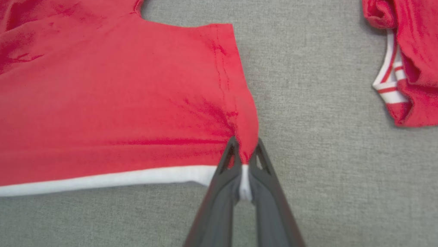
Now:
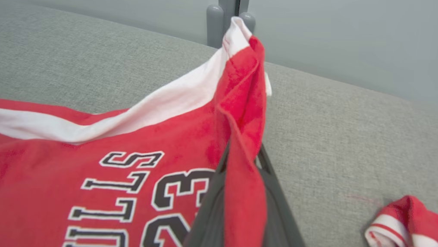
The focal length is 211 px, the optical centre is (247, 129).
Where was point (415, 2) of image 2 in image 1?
out of view
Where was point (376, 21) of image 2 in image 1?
out of view
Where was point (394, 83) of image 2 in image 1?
out of view
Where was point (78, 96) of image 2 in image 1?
out of view
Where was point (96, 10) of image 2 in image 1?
out of view
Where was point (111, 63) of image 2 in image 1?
out of view
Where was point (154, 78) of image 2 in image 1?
out of view
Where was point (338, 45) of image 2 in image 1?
out of view
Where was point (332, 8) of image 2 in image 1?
out of view
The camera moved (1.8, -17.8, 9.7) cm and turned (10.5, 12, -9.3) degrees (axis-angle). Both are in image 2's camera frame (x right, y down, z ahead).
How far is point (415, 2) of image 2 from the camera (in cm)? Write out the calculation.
In image 1: out of view, so can't triangulate
Depth ~ 34.1 cm
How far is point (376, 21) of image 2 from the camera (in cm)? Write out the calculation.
In image 1: out of view, so can't triangulate
Depth ~ 38.3 cm
